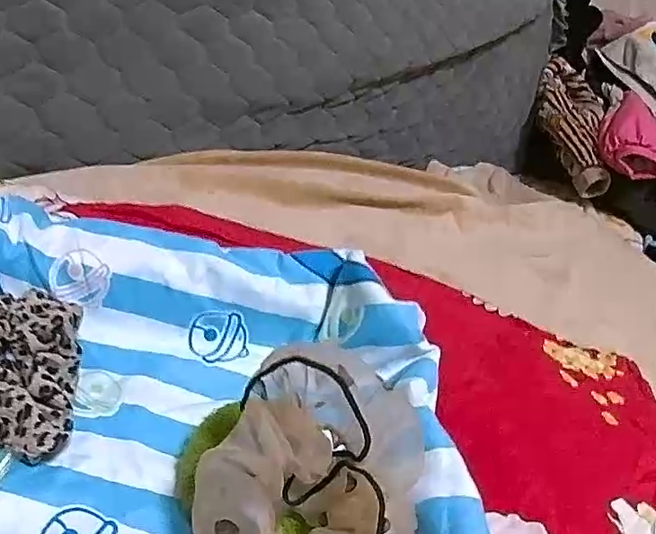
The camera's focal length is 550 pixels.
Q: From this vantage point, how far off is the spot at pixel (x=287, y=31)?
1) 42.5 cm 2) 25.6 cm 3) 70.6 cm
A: 3
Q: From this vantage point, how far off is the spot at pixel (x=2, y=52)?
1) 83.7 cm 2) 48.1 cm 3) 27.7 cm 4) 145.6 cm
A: 2
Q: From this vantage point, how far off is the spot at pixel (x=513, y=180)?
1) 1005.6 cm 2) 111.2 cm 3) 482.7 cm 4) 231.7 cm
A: 2
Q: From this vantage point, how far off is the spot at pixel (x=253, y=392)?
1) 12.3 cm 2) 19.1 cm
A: 2
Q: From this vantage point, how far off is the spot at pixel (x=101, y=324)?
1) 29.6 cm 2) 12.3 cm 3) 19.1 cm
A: 1
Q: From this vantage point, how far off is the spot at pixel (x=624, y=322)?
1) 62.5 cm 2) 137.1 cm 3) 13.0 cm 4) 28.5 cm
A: 1
